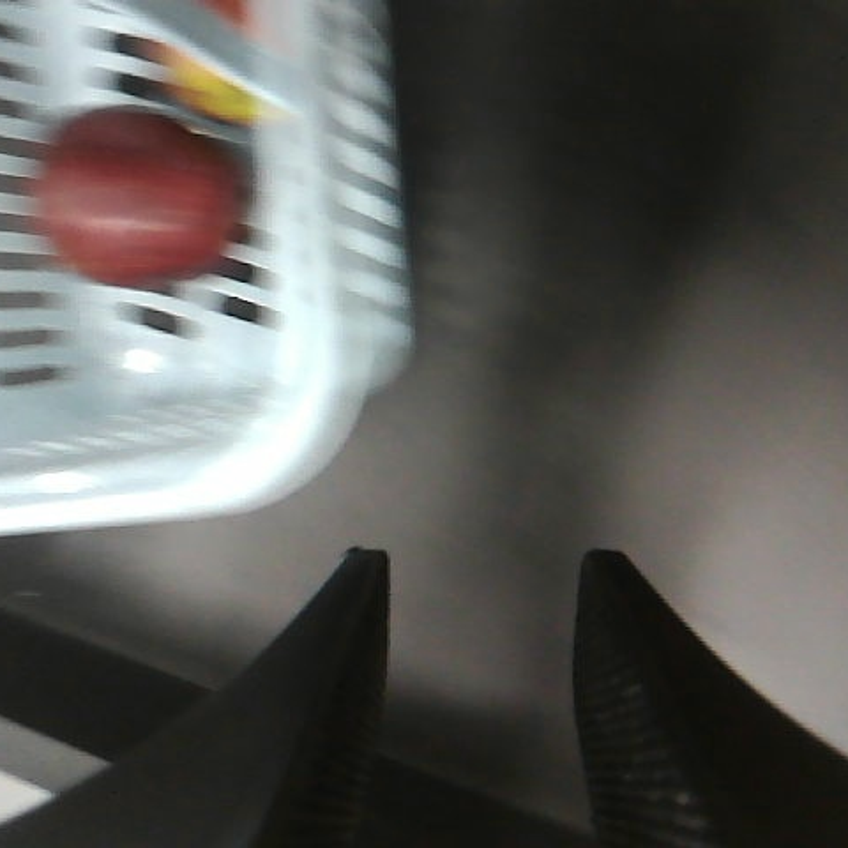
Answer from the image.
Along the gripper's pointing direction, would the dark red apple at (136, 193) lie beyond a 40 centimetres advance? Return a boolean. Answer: False
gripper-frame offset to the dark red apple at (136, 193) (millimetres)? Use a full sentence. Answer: In the end effector's own frame, reaching the dark red apple at (136, 193) takes a move of 133 millimetres to the left, 23 millimetres up and 247 millimetres forward.
